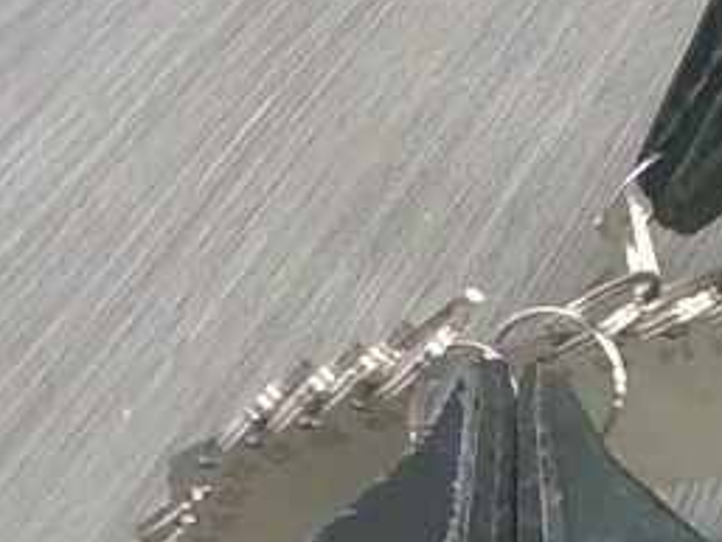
Give me the direct distance from the point at (346, 478) to the point at (667, 259). Give it in mm. Number only. 161
Where along the depth axis is the point at (540, 242), counting from the camera, in mm? Number only. 312
If I'm looking through this camera, how far away is the point at (358, 197), in mm? Number only. 328
In this picture, how far from the camera is the point at (667, 259), in mm? Number only. 305
How much deeper does the point at (49, 301) sit in the image than the point at (346, 478), in mm? Number only. 141
